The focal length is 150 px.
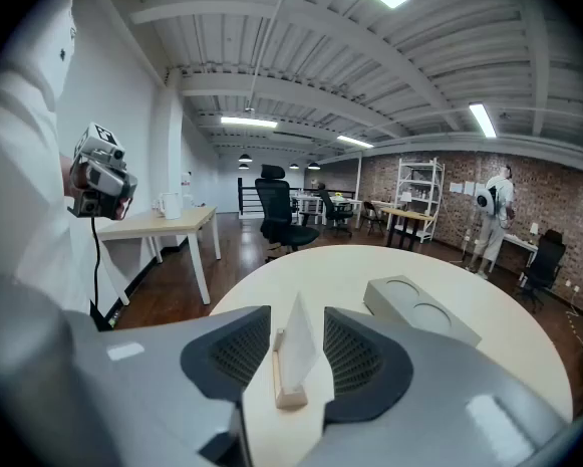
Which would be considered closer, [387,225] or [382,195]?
[387,225]

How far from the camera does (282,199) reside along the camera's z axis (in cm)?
178.2

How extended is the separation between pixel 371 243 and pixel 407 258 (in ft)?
8.239

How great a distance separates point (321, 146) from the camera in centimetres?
501.8

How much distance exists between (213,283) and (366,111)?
416.6 centimetres

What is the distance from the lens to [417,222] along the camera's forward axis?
2109mm

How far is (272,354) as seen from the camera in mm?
228

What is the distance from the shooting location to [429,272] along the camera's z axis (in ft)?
1.546

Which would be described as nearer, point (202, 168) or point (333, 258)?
point (333, 258)

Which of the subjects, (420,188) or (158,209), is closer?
(158,209)

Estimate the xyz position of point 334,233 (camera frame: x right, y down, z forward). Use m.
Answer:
(0.989, 0.000, 3.391)

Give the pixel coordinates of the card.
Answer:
(297, 348)

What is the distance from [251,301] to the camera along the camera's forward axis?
0.350 meters

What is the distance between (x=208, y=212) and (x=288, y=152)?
5.325m

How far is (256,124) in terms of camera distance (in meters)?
2.769

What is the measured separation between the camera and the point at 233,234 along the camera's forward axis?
124.05 inches

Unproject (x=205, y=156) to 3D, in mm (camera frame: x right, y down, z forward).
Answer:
(-2865, -2551, 4343)

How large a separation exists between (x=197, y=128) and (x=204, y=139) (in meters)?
0.818
